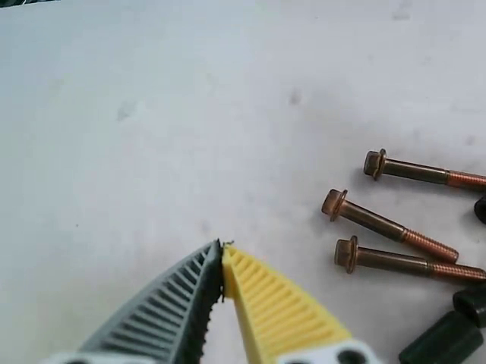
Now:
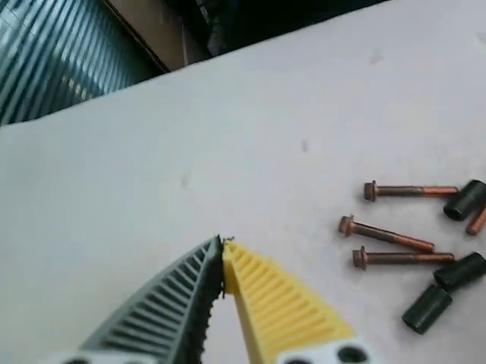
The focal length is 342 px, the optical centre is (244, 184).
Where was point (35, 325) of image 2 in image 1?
out of view
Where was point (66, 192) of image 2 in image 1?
out of view
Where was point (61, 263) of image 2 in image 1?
out of view
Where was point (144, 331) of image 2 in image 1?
on the gripper
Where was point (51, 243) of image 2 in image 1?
out of view
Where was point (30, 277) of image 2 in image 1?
out of view
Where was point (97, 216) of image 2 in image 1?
out of view
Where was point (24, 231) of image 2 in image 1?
out of view
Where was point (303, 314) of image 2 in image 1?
on the gripper
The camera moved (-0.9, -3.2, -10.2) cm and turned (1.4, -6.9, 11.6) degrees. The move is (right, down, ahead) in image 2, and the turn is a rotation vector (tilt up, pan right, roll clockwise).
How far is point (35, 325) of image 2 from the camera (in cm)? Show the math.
Same point in image 1: out of view, so can't triangulate
Depth by eye ≈ 38.8 cm
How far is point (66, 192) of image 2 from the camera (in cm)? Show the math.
Same point in image 1: out of view, so can't triangulate
Depth by eye ≈ 49.7 cm
